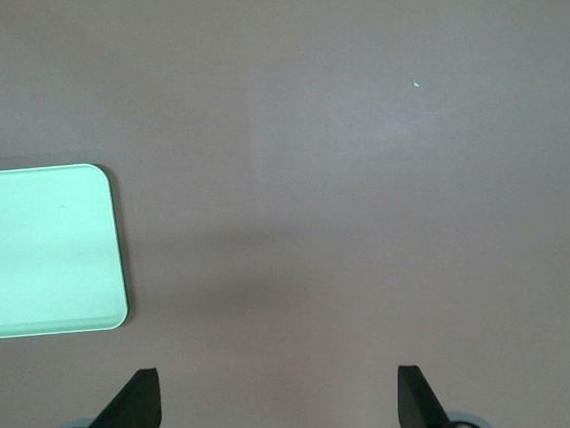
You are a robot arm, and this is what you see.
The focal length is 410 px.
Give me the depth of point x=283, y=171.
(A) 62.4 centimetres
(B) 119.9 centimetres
(A)
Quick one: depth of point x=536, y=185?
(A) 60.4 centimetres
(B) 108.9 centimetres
(A)
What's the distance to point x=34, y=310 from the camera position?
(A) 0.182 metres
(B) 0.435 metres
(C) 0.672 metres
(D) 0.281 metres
(C)
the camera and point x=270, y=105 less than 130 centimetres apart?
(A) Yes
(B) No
(A)
